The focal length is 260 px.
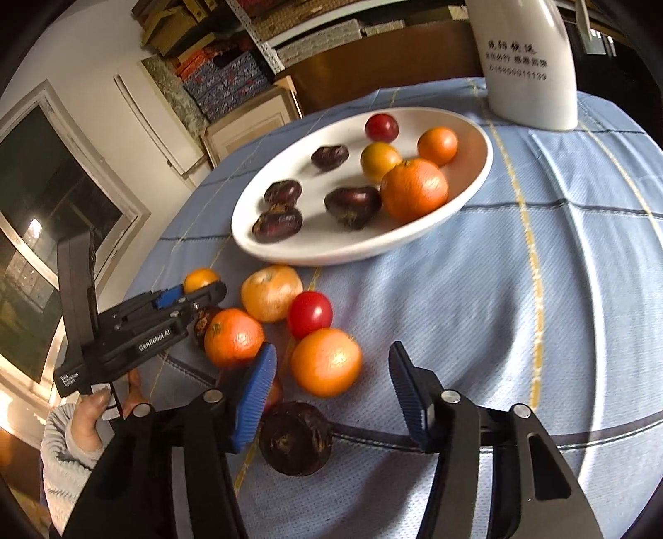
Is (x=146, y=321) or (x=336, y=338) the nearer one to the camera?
(x=336, y=338)

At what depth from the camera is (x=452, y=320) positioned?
132 mm

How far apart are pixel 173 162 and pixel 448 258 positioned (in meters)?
1.51

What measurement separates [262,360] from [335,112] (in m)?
0.51

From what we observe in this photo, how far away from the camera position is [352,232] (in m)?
0.20

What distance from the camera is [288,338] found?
173 mm

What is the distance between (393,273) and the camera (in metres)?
0.17

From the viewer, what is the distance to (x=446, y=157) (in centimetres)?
18.6

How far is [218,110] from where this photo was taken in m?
1.14

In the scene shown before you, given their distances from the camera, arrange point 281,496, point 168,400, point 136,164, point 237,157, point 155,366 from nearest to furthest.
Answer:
1. point 281,496
2. point 168,400
3. point 155,366
4. point 237,157
5. point 136,164

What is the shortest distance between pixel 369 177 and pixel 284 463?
22.2 cm

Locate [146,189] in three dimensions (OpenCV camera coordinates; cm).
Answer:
(-97.7, -48.2, 100.2)

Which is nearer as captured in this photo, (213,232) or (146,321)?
(146,321)

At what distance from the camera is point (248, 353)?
0.15 meters

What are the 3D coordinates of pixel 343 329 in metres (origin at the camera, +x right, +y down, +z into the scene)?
(0.007, 0.030, 0.159)

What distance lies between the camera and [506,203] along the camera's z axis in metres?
0.16

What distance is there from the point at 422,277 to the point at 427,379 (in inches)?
3.35
